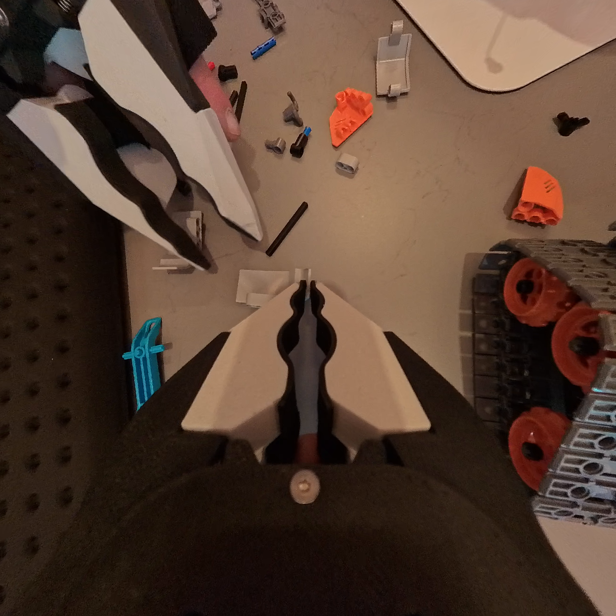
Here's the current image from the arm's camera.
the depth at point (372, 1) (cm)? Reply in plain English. From the viewpoint of this photo, point (372, 1) is 21.7 centimeters away.
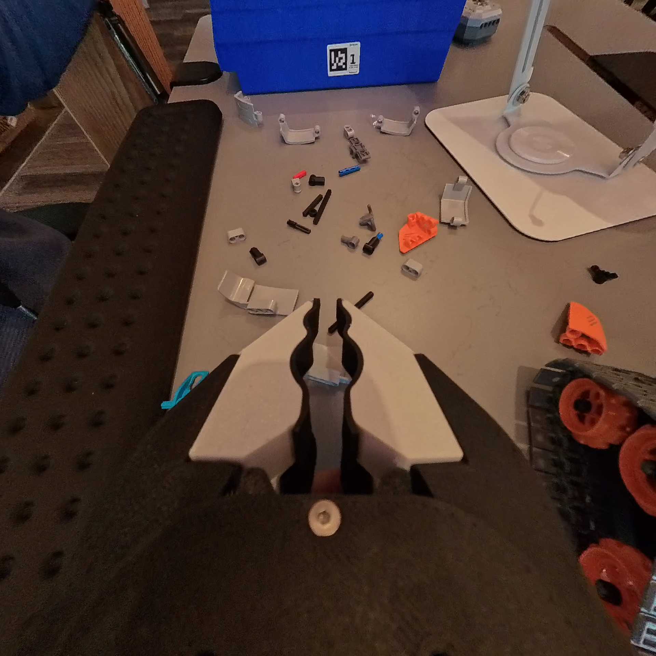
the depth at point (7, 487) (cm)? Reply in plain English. From the viewpoint of this photo, point (7, 487) is 14.2 centimeters away.
